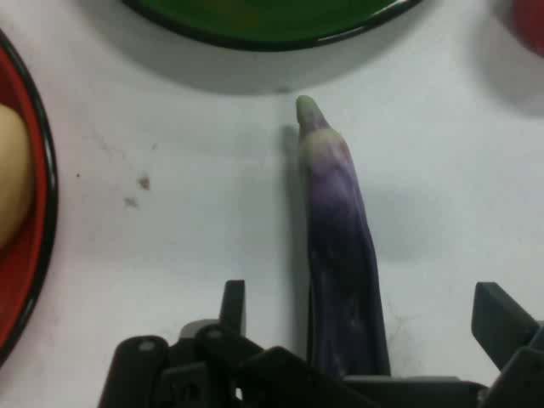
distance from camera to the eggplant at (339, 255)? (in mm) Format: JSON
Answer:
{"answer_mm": 218}
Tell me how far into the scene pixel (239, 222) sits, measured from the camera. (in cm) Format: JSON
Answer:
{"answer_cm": 25.6}
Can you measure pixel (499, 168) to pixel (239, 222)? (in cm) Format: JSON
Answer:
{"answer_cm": 13.1}
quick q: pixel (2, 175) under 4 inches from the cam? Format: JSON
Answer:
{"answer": false}
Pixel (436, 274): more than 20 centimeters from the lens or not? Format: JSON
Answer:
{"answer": true}
